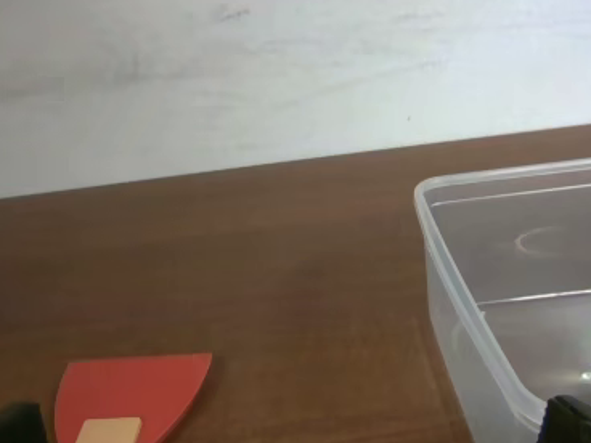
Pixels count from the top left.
Would taping a card over the right half of the image leave the scraper mostly uncovered?
Yes.
Swinging the camera right or left would put the scraper farther from the centre of view. Which is it?
Right.
